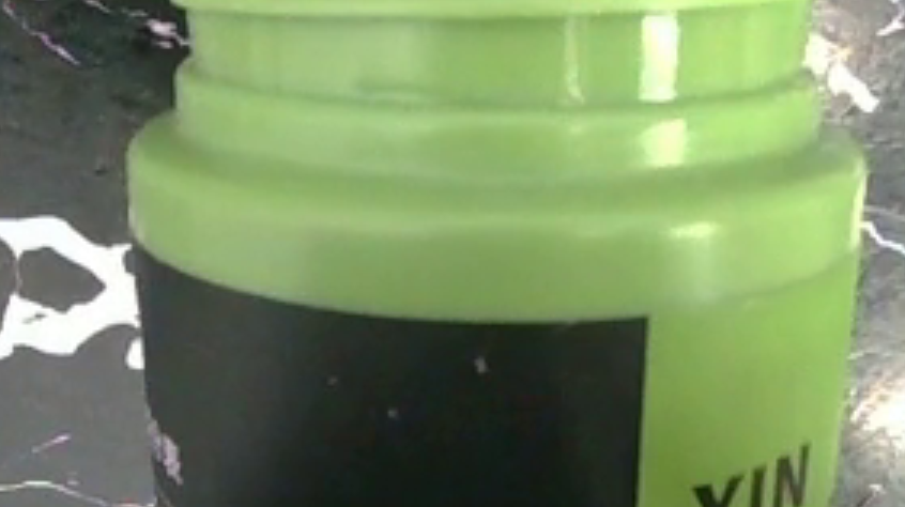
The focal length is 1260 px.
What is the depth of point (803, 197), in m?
0.076
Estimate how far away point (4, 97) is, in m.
0.140
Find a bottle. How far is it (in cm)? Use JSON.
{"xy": [499, 203], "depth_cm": 7.0}
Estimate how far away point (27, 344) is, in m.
0.163
